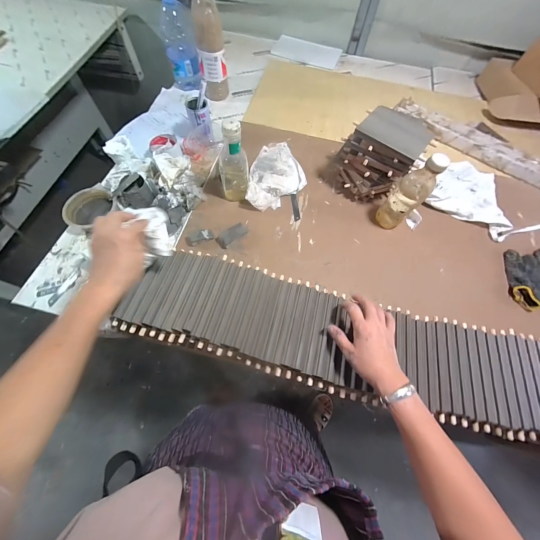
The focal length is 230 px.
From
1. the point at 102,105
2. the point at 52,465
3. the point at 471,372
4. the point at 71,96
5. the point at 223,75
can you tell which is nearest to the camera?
the point at 471,372

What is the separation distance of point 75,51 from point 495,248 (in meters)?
1.673

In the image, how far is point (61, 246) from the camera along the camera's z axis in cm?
59.2

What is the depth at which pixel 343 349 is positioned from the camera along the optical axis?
377 mm

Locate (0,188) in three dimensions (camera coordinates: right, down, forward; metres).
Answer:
(-1.128, -0.341, 0.969)

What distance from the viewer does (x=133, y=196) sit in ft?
1.972

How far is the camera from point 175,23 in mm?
744

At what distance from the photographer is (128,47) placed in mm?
1173

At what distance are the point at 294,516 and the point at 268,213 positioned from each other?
58.3 centimetres

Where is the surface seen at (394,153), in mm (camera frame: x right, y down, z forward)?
(285, -265, 528)

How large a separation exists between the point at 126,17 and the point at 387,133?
1.478 m

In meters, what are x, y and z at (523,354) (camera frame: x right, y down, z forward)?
(0.473, 0.158, 0.432)

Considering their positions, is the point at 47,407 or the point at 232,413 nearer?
the point at 47,407

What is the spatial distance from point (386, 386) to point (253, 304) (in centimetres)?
24.7

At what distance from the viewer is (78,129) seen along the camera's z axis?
1.416m

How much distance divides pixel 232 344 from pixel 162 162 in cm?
51.3

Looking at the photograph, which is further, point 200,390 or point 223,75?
point 200,390

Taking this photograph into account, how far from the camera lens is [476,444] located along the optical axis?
4.115 ft

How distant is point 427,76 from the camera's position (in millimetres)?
1035

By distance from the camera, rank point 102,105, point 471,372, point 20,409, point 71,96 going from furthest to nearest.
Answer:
point 102,105 > point 71,96 > point 471,372 > point 20,409

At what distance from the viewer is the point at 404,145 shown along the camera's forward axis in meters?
0.536

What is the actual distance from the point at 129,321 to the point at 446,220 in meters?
0.833

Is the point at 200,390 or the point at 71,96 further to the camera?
the point at 71,96
